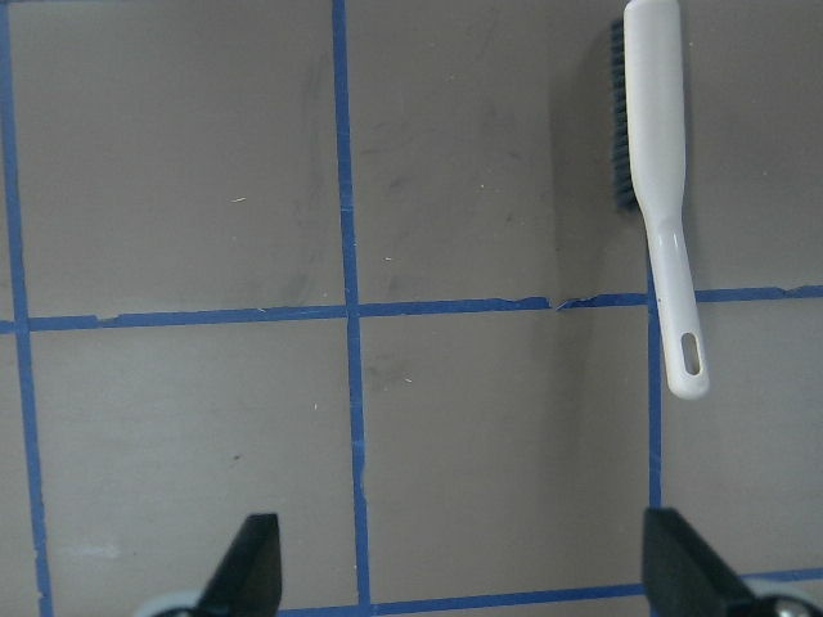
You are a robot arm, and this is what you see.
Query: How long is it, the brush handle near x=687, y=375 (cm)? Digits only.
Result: 12.3
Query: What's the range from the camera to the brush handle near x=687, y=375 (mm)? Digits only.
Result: 383
